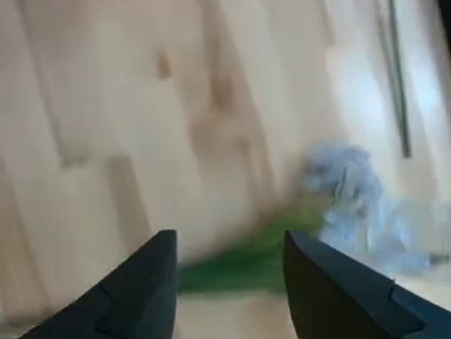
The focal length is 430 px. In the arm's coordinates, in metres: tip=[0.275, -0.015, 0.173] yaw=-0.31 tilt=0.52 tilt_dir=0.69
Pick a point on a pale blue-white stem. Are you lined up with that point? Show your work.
Pale blue-white stem: pixel (335, 229)
Where the gripper would land: (131, 225)
Gap right in the picture ≈ 0.141 m
Gap up in the picture ≈ -0.002 m
Picture right, in the arm's axes = (cos(yaw), sin(yaw)) = (cos(-0.31), sin(-0.31)) = (0.952, -0.305)
Picture up, in the arm's axes = (-sin(yaw), cos(yaw)) = (0.305, 0.952)
Move = gap right × picture right + gap up × picture up = 0.141 × (0.952, -0.305) + (-0.002) × (0.305, 0.952) = (0.134, -0.045) m
Goal = tip + move = (0.275, -0.015) + (0.134, -0.045) = (0.409, -0.060) m
Distance to move = √(0.134² + (-0.045)²) = 0.141 m
Lined up (within 0.02 m)? 0.141 ≥ 0.02, so no
